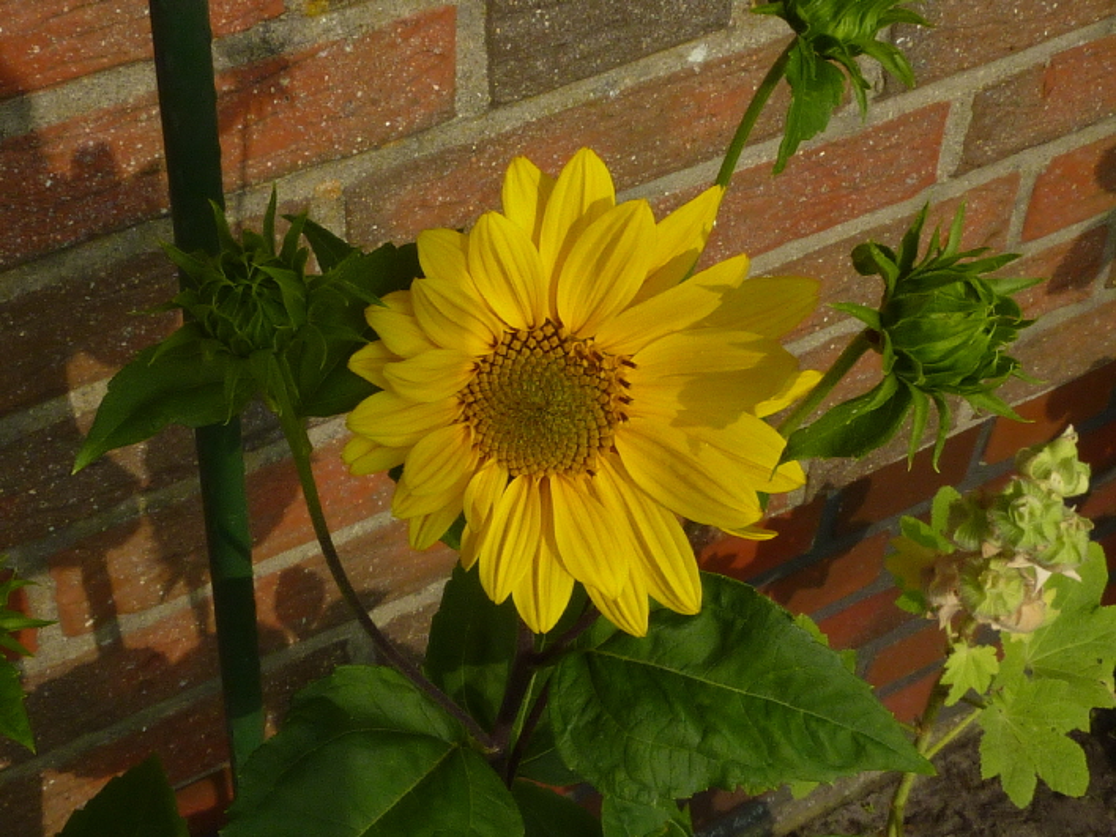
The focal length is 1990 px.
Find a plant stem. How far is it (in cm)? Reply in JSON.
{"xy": [345, 585], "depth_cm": 76.2}
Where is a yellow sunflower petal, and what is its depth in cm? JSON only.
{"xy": [670, 308], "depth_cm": 70.5}
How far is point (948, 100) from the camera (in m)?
1.09
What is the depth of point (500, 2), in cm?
89.3
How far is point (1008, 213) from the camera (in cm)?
119.1
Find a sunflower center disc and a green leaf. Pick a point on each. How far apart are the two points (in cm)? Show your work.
Sunflower center disc: pixel (544, 402), depth ~ 75.4 cm
Green leaf: pixel (717, 703), depth ~ 81.1 cm
Difference across the image ~ 14.1 cm
Depth difference = 81.1 - 75.4 = 5.7 cm
Straight-line distance = sqrt(difference across the image**2 + depth difference**2) = sqrt(14.1**2 + 5.7**2) = 15.2 cm
